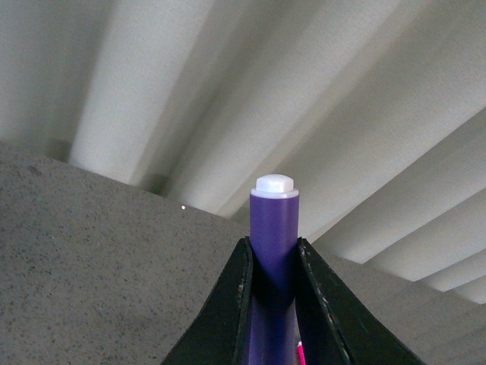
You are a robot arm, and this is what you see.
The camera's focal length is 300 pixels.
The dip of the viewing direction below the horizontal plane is 32 deg.
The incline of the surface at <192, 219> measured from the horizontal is 0 deg.
